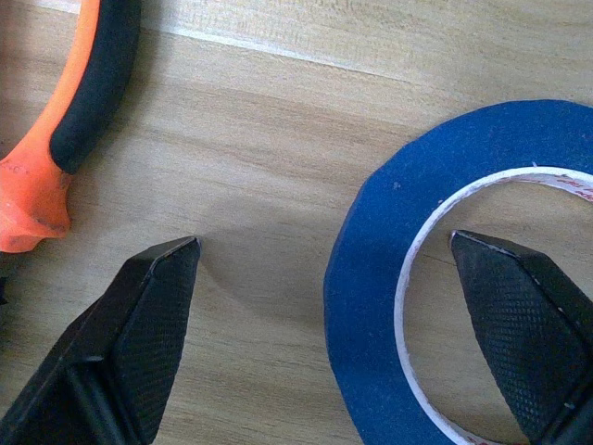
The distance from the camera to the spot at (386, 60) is 10.6 cm.
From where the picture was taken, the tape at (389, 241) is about 9.6 cm away.
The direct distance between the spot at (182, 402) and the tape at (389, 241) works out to 7.5 cm.
